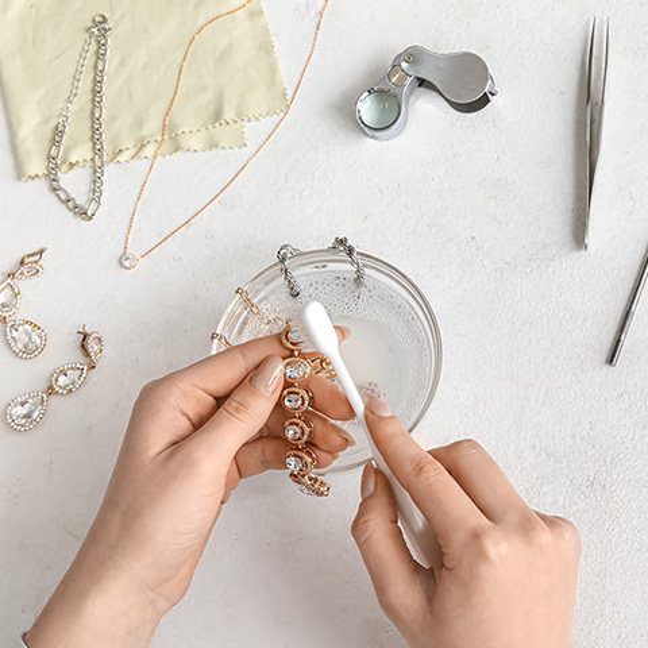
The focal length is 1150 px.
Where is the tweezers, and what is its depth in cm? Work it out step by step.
Location: (594, 108)
Edge pixels: (586, 249), (594, 16)
Size in the image = √((594 − 586)² + (249 − 16)²) = 233 px
Real size ≈ 11.3 cm
Depth = focal length × real size / size in the image = 1150 × 11.3 / 233 = 55.8 cm
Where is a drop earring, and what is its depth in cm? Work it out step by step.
Location: (57, 385)
Edge pixels: (12, 427), (103, 340)
Size in the image = √((103 − 12)² + (427 − 340)²) = 126 px
Real size ≈ 6.1 cm
Depth = focal length × real size / size in the image = 1150 × 6.1 / 126 = 55.7 cm
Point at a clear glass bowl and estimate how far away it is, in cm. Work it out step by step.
Location: (371, 321)
Edge pixels: (263, 270), (436, 386)
Size in the image = √((436 − 263)² + (386 − 270)²) = 208 px
Real size ≈ 9.8 cm
Depth = focal length × real size / size in the image = 1150 × 9.8 / 208 = 54.2 cm
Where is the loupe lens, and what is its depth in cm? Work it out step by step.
Location: (378, 110)
Edge pixels: (359, 115), (398, 103)
Size in the image = √((398 − 359)² + (115 − 103)²) = 41 px
Real size ≈ 2.0 cm
Depth = focal length × real size / size in the image = 1150 × 2.0 / 41 = 56.1 cm
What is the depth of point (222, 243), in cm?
57.2
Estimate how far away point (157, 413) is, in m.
0.485
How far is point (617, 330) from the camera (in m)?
0.546
